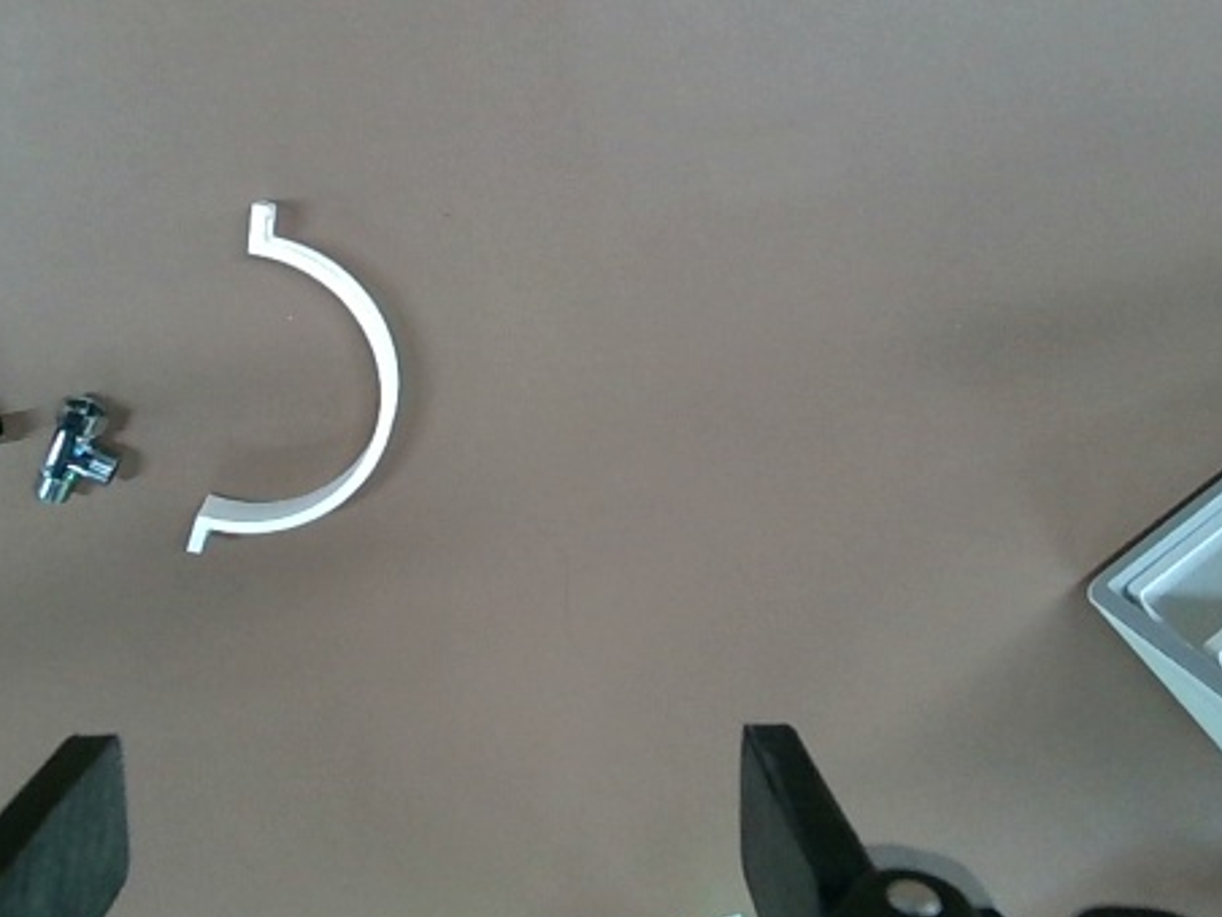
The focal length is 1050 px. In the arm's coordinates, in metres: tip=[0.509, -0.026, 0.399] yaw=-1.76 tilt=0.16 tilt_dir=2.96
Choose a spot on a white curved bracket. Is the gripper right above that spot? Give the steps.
White curved bracket: pixel (385, 380)
Going straight down, the gripper lands at: (481, 292)
Error right in the image: about -0.052 m
Error up in the image: about -0.043 m
Image right, in the arm's axes = (cos(yaw), sin(yaw)) = (cos(-1.76), sin(-1.76)) = (-0.188, -0.982)
Image up, in the arm's axes = (-sin(yaw), cos(yaw)) = (0.982, -0.188)
Move = error right * image right + error up * image up = -0.052 * (-0.188, -0.982) + (-0.043) * (0.982, -0.188) = (-0.032, 0.059) m
New position = tip + move = (0.509, -0.026) + (-0.032, 0.059) = (0.477, 0.033) m
Length of the move = sqrt((-0.032)^2 + 0.059^2) = 0.067 m
Lined up (within 0.02 m)? 0.067 >= 0.02, so no
